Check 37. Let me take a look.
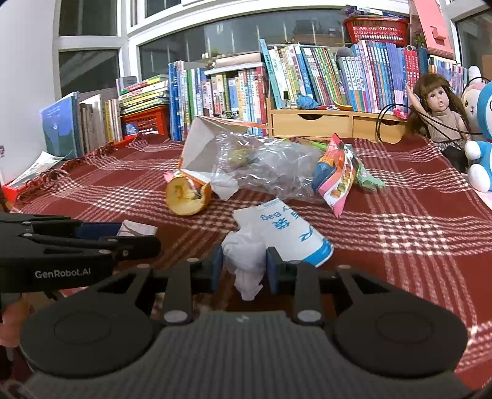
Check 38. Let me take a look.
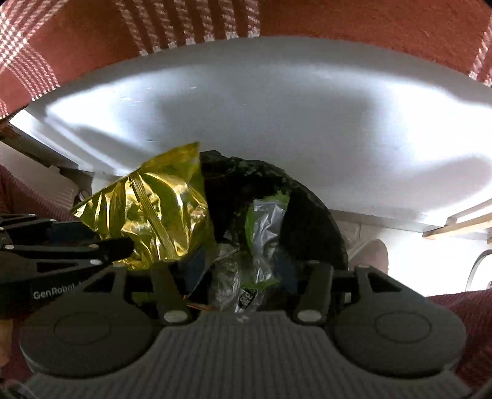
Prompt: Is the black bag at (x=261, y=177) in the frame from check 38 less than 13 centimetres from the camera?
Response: No

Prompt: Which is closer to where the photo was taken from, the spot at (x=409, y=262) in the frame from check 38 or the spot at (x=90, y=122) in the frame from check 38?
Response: The spot at (x=90, y=122) in the frame from check 38

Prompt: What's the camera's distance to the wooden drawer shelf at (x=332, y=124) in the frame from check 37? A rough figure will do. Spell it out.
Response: Sixty-one centimetres

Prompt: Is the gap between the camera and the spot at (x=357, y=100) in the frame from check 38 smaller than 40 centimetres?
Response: Yes

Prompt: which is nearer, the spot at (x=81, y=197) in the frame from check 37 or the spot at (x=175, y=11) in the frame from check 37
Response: The spot at (x=81, y=197) in the frame from check 37

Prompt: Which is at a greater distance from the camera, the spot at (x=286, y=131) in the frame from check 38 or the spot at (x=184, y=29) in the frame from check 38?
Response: The spot at (x=286, y=131) in the frame from check 38

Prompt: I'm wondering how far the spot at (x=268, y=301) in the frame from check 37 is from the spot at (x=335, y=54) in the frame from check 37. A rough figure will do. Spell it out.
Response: Sixty-nine centimetres

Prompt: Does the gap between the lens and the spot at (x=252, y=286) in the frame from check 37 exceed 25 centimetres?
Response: No

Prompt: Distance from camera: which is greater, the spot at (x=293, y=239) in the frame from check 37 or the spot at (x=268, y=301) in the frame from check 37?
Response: The spot at (x=293, y=239) in the frame from check 37

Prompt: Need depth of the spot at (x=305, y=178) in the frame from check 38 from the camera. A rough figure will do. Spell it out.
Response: Forty centimetres

